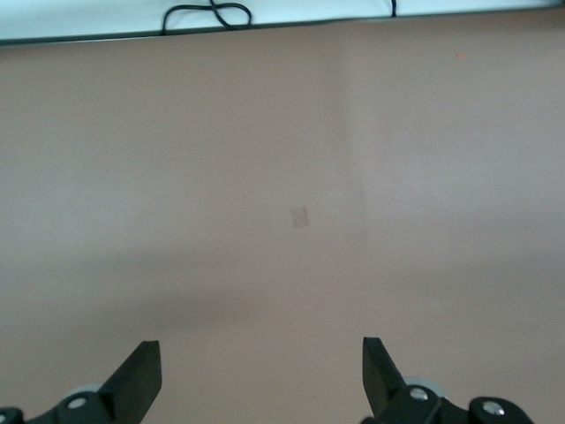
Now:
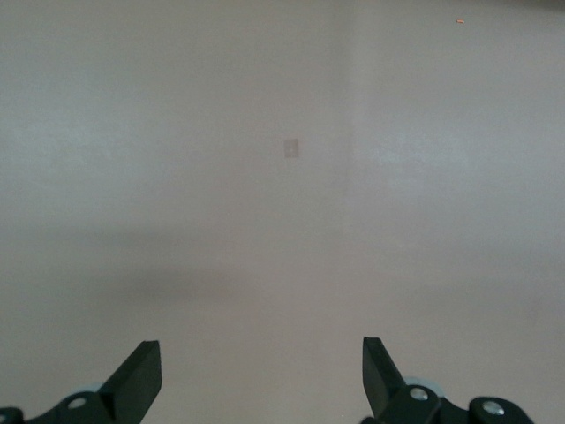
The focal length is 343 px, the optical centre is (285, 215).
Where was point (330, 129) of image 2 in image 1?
[339, 190]
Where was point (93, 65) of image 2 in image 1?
[77, 161]
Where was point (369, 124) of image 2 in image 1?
[380, 179]
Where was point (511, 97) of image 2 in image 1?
[530, 126]
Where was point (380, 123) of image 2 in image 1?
[391, 175]
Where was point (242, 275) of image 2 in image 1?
[265, 362]
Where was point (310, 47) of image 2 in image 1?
[304, 107]
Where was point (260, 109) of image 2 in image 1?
[260, 180]
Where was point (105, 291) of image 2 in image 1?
hidden
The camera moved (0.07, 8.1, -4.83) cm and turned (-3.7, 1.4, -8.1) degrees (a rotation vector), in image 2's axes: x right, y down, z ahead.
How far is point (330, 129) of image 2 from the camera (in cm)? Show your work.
Match in image 1: (339, 190)
Lens distortion: small
With the camera's turn undone = (339, 190) rotated by (3.7, -1.4, 8.1) degrees = (335, 175)
Disparity in y = 175 - 129 = 46 px
Pixels from centre = 175 - 215 = -40 px
Depth = (focal length * move down - pixels from centre * move ahead) / disparity = (343 * 8.1 - (-40) * (-4.83)) / 46 = (2778.3 - 193.2) / 46 = 2585.1 / 46 = 56.2 cm
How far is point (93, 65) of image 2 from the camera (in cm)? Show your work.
Match in image 1: (77, 161)
Lens distortion: small
With the camera's turn undone = (77, 161) rotated by (3.7, -1.4, 8.1) degrees = (74, 107)
Disparity in y = 107 - 65 = 42 px
Pixels from centre = 107 - 215 = -108 px
Depth = (focal length * move down - pixels from centre * move ahead) / disparity = (343 * 8.1 - (-108) * (-4.83)) / 42 = (2778.3 - 521.64) / 42 = 2256.66 / 42 = 53.7 cm
